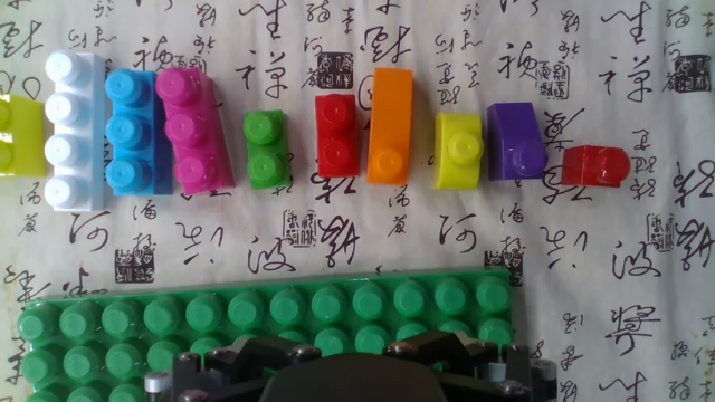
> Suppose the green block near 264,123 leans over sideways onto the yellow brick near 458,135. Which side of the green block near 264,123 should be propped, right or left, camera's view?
right
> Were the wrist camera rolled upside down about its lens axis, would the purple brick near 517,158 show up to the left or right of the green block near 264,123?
left
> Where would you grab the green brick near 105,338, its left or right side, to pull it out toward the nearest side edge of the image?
left
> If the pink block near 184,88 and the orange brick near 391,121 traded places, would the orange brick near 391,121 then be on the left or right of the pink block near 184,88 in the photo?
left
